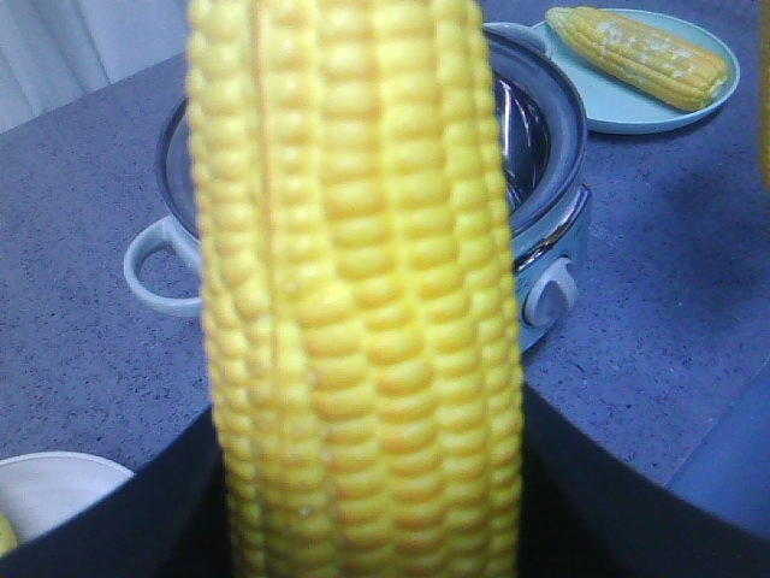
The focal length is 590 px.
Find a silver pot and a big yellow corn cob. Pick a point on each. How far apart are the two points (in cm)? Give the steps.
Silver pot: at (542, 113), depth ≈ 34.3 cm
Big yellow corn cob: at (362, 331), depth ≈ 7.6 cm
Offset across the image ≈ 13.9 cm
Depth offset = 34.3 − 7.6 = 26.7 cm
Distance = √(offset across the image² + depth offset²) = √(13.9² + 26.7²) = 30.1 cm
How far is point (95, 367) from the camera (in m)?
0.396
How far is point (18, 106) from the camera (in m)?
0.588
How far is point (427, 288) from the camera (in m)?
0.078
